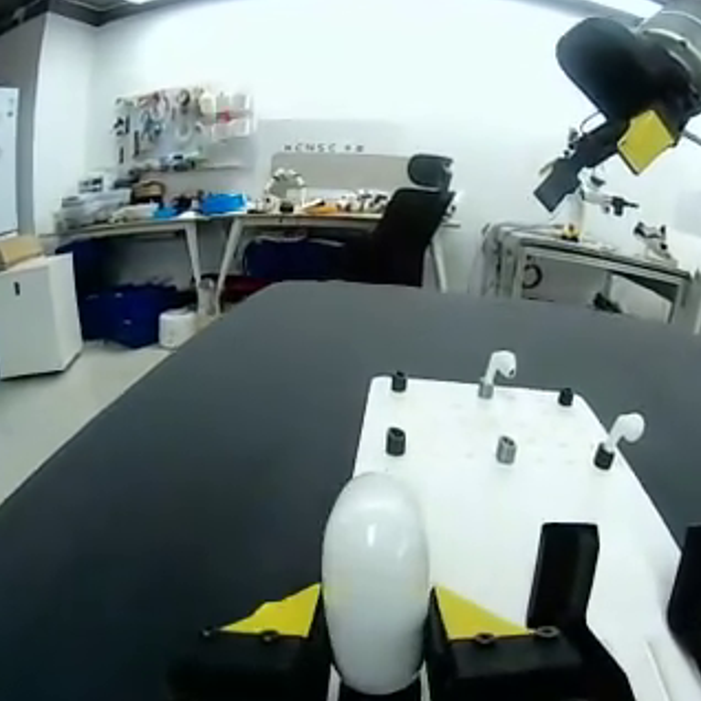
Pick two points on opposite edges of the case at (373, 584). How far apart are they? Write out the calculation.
True size: about 2.5 cm
Opposite edges: (320, 584), (430, 584)
Apparent size = 430 - 320 = 110 px
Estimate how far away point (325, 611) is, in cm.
10.0
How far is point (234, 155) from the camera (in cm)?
270.6
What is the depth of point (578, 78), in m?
0.28
